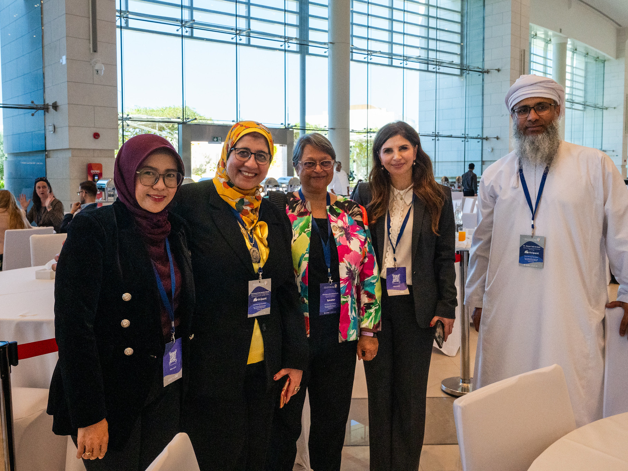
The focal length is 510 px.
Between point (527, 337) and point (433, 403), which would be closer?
point (527, 337)

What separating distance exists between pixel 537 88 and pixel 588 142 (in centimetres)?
2443

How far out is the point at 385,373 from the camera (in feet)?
7.09

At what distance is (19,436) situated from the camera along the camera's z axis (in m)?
2.19

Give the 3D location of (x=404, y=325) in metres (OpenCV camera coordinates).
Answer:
(0.38, 0.38, 2.12)

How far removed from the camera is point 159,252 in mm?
1501

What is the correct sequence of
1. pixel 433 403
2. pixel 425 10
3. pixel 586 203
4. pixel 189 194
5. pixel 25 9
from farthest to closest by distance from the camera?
pixel 425 10 > pixel 25 9 > pixel 433 403 > pixel 586 203 > pixel 189 194

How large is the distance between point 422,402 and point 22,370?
6.43ft

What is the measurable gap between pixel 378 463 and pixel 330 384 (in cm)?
49

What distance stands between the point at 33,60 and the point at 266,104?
5.19 meters

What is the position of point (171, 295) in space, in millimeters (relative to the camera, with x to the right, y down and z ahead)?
(-419, 177, 1503)

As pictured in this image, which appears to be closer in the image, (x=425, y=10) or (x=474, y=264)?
(x=474, y=264)

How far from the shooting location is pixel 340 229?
2.02m

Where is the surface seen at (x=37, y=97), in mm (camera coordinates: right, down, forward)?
(-4886, -2441, 9083)

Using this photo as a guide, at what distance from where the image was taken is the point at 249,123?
1779mm

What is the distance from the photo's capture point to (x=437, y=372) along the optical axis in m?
3.99

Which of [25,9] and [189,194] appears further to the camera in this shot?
[25,9]

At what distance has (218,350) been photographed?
5.43ft

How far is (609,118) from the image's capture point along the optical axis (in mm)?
22849

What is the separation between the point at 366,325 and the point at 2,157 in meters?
9.78

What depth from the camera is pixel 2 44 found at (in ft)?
29.8

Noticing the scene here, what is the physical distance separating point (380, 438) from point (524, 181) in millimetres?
1314

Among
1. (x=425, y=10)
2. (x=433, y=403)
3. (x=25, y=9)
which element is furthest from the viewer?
(x=425, y=10)
